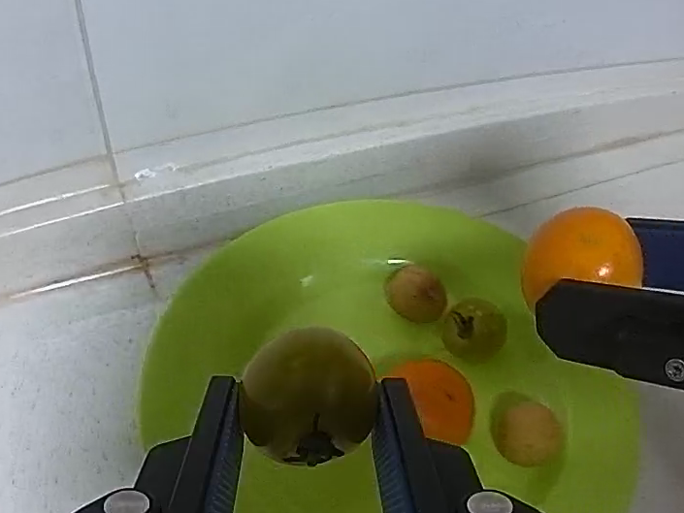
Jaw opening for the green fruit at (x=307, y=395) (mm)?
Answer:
roughly 26 mm
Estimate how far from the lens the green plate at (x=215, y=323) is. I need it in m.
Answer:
roughly 0.268 m
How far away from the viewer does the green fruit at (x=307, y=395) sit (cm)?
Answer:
roughly 10.9 cm
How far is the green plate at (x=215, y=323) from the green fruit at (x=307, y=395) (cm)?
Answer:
roughly 16.5 cm
